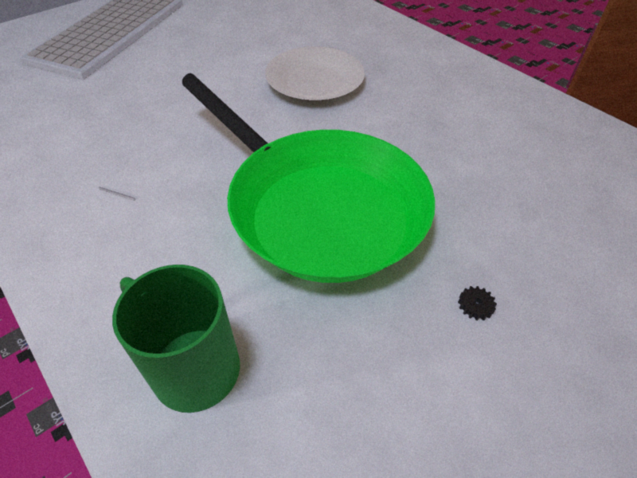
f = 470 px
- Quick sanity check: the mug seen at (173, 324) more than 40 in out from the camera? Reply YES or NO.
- NO
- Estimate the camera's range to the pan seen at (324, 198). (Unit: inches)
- 23.4 in
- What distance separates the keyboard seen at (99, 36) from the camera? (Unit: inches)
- 32.9 in
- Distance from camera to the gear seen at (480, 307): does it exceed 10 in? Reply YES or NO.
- YES
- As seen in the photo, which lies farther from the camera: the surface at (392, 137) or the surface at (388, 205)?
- The surface at (392, 137)
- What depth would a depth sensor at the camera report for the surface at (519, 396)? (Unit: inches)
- 17.1 in
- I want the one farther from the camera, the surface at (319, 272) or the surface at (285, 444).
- The surface at (319, 272)
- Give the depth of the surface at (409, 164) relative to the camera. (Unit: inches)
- 22.9 in
